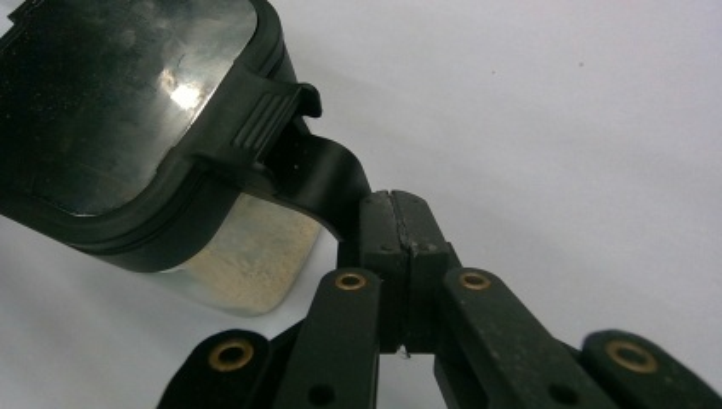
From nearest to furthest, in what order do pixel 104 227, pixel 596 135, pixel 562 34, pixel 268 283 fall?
1. pixel 104 227
2. pixel 268 283
3. pixel 596 135
4. pixel 562 34

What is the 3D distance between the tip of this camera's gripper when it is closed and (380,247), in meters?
0.037

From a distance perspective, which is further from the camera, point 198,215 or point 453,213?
point 453,213

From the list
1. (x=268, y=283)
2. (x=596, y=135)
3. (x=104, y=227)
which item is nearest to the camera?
(x=104, y=227)

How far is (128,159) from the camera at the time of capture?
0.274 feet

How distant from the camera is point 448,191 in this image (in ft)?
0.520

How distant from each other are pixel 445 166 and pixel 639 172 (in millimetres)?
78

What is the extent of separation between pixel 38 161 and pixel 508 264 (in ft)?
0.481

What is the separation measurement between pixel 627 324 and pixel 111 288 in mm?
204

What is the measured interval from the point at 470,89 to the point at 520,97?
0.077ft

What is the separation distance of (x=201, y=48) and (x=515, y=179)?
0.416 ft

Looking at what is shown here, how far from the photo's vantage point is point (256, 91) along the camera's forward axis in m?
0.081

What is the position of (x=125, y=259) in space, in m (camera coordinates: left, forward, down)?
(0.054, 0.085, 0.013)

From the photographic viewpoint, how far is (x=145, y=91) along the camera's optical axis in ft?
0.294

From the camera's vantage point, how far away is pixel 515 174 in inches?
6.21

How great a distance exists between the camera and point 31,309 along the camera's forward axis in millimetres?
161

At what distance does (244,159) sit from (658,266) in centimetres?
14.7

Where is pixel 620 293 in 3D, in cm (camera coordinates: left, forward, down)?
(-9.3, 13.1, 3.2)

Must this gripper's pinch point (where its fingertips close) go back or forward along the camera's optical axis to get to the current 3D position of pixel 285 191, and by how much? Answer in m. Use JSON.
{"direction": "back", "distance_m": 0.037}

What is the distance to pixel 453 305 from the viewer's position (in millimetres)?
65

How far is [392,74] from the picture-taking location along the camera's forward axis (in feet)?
0.639

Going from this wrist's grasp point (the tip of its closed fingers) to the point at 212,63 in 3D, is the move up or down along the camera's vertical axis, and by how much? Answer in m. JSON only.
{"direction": "up", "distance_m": 0.041}

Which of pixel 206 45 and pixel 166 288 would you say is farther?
pixel 166 288

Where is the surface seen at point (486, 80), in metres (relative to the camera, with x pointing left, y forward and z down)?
(-0.063, 0.184, -0.061)

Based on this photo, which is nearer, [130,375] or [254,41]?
[254,41]

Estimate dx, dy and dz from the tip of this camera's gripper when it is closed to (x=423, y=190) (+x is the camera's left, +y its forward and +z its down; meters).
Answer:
(-0.018, 0.048, -0.013)

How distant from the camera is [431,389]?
0.413ft
